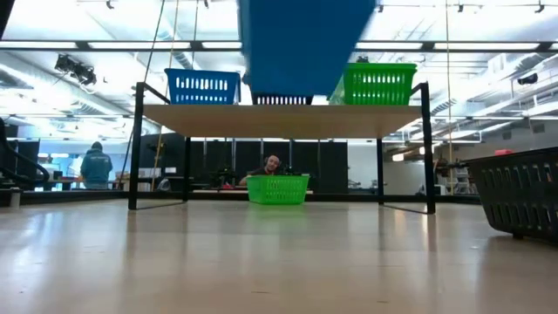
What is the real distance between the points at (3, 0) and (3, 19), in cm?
2.2
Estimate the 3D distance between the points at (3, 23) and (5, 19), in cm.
0.6
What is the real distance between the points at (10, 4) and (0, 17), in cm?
2.0
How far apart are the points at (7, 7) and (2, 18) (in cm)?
1.5
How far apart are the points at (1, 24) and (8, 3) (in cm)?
2.7
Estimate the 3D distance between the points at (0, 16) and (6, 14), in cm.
0.6
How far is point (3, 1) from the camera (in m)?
0.333
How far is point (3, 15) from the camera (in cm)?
34.0
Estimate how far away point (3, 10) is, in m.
0.338
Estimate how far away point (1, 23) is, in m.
0.344
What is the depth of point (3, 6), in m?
0.336
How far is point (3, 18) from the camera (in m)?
0.342
